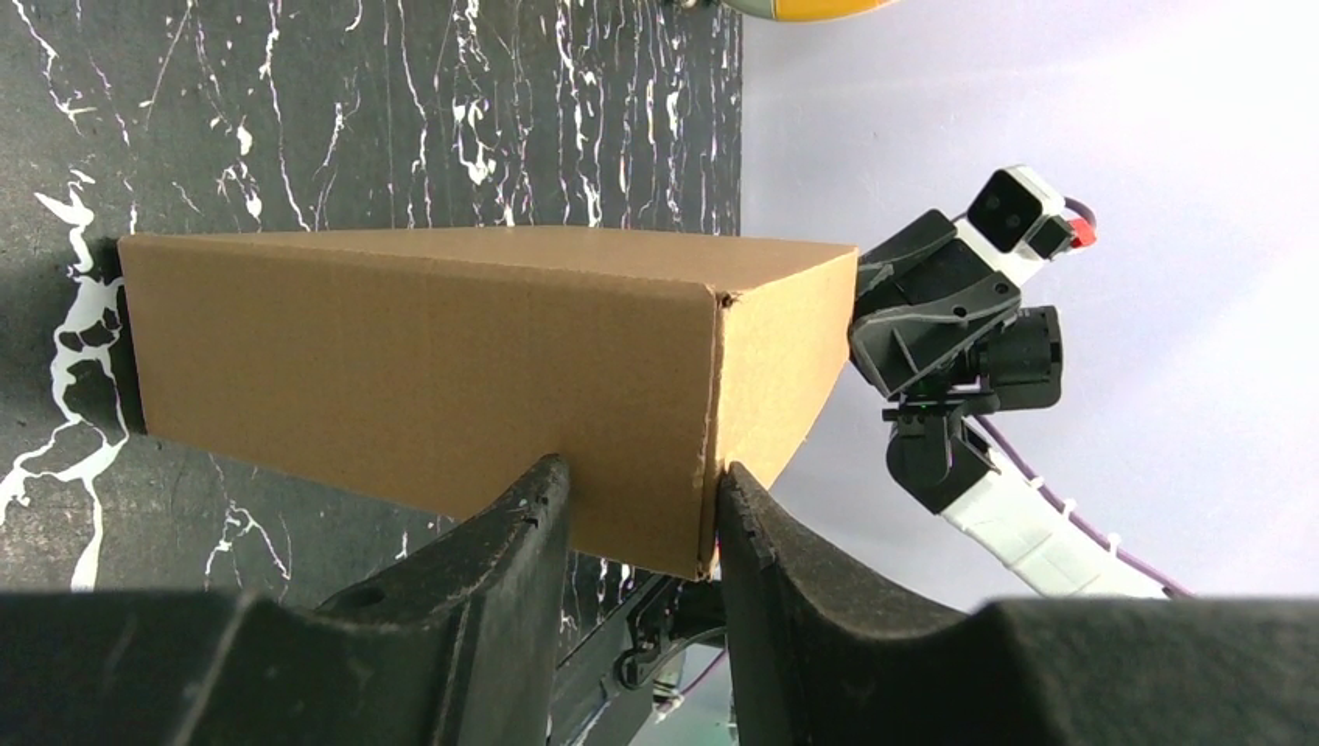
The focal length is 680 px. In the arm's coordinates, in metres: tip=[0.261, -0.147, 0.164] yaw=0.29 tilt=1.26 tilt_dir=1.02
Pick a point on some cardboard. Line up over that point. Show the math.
Cardboard: at (381, 361)
Going straight down, the gripper lands at: (169, 395)
Gap right in the image: about -0.010 m (as if seen from straight overhead; perspective puts the point's pixel right of the landing spot)
Gap up in the image: about 0.019 m
Image right, in the arm's axes = (cos(yaw), sin(yaw)) = (cos(0.29), sin(0.29)) = (0.958, 0.286)
Image up, in the arm's axes = (-sin(yaw), cos(yaw)) = (-0.286, 0.958)
Move = gap right * image right + gap up * image up = -0.010 * (0.958, 0.286) + 0.019 * (-0.286, 0.958) = (-0.015, 0.015) m
Target = tip + move = (0.261, -0.147) + (-0.015, 0.015) = (0.246, -0.132) m
Distance to move = sqrt((-0.015)^2 + 0.015^2) = 0.021 m
Lined up to begin with (within 0.02 m)? 0.021 >= 0.02, so no
